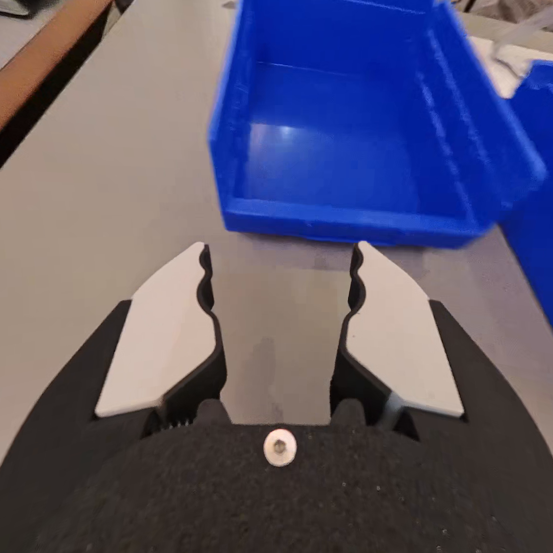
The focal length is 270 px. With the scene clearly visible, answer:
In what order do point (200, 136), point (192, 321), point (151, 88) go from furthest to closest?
point (151, 88) > point (200, 136) > point (192, 321)

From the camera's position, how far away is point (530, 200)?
9.36 inches

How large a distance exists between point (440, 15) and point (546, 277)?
0.931ft

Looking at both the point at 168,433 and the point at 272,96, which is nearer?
the point at 168,433

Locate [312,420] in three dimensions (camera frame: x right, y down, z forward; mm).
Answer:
(25, 99, 189)

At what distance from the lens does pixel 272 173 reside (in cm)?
27.0

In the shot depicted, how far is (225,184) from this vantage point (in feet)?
0.604

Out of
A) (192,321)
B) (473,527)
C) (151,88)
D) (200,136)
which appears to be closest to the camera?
(473,527)

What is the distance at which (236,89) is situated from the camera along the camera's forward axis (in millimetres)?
202

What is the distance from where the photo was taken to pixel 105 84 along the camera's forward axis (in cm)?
29.9

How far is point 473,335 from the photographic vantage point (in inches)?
8.86

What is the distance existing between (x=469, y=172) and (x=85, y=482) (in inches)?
11.13

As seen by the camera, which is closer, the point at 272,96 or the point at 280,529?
the point at 280,529

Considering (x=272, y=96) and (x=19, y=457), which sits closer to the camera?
(x=19, y=457)

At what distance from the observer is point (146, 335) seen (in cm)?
7.8

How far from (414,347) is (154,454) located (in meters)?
0.065

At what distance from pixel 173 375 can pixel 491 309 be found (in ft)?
0.906

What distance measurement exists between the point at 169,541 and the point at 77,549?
1.3cm

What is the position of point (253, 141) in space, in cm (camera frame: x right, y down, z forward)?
(-2.5, -14.9, 28.5)

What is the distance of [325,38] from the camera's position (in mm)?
315

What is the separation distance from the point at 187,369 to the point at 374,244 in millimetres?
193

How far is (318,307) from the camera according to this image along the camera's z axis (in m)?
0.222

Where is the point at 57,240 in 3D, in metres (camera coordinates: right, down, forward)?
(-0.179, -0.031, 0.221)
